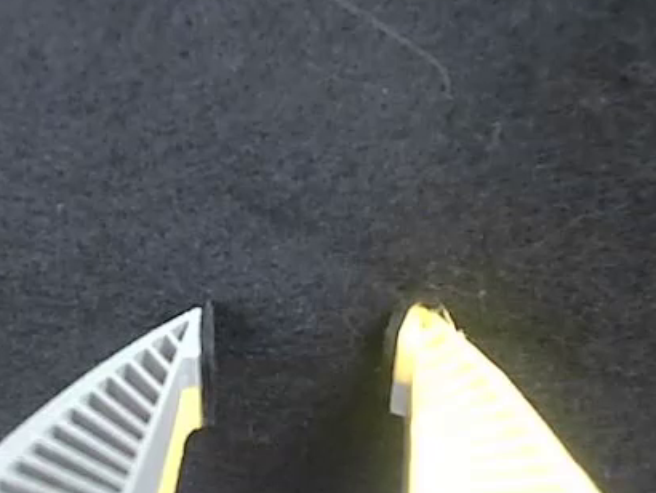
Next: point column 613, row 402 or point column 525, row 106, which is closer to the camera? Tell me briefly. Point column 525, row 106 is nearer.
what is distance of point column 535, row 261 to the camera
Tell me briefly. I'd estimate 15.3 cm.
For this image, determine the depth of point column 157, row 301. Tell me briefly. 15.9 cm.
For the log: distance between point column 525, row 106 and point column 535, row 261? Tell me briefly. It comes to 3.2 cm.
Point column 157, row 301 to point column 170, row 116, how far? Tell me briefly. Roughly 4.2 cm in a straight line.
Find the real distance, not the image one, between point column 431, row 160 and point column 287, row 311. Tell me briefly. It's about 4.5 cm.
